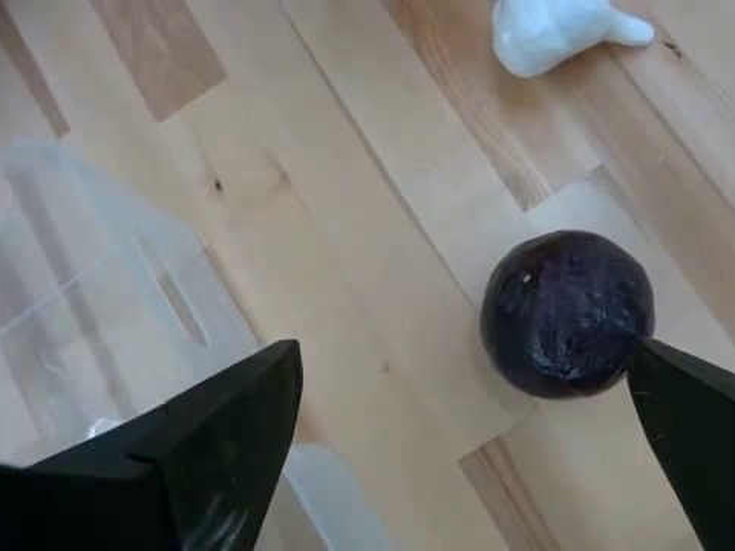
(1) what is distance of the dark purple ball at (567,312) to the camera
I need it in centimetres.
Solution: 16.8 centimetres
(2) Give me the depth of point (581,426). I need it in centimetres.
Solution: 21.2 centimetres
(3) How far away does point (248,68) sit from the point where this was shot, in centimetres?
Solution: 27.0 centimetres
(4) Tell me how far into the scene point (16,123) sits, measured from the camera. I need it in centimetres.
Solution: 29.8 centimetres
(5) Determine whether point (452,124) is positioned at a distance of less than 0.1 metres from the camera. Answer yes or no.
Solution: no
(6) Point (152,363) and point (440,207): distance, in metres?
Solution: 0.164 metres
